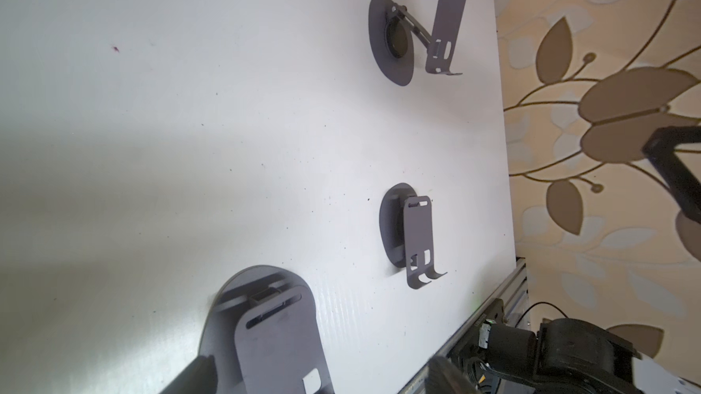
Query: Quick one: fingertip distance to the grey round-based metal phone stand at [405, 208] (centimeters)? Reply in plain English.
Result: The distance from the fingertips to the grey round-based metal phone stand at [405, 208] is 19.3 cm.
